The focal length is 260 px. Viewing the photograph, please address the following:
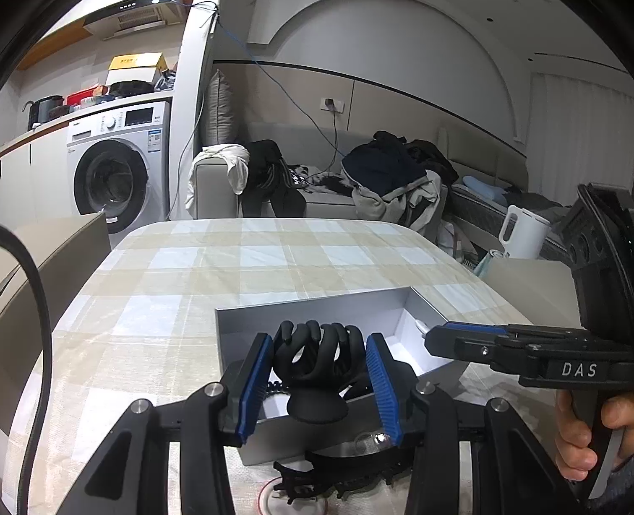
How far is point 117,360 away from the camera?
174mm

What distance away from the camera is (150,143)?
3.053 feet

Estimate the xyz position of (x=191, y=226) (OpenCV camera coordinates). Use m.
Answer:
(-0.262, -0.069, 0.492)

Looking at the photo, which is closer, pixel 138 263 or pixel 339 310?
pixel 339 310

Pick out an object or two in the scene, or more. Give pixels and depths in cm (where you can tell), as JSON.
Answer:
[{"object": "open grey box", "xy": [319, 302], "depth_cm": 20.4}, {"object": "red-rimmed round disc", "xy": [292, 506]}]

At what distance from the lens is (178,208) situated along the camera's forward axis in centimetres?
115.9

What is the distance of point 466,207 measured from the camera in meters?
1.777

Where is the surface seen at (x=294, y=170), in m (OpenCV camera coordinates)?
(-0.122, -0.482, 1.371)

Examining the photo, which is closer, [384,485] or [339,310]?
[384,485]

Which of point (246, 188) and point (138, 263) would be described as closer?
point (138, 263)

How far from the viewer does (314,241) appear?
485 mm

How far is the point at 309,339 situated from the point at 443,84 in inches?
101.98

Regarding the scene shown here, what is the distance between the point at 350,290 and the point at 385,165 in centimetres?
108.8

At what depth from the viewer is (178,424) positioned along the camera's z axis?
2.32 inches

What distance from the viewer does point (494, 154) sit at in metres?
2.138

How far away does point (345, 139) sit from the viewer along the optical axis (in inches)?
63.26

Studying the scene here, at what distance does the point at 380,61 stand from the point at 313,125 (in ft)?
2.723

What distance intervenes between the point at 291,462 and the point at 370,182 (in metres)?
1.264
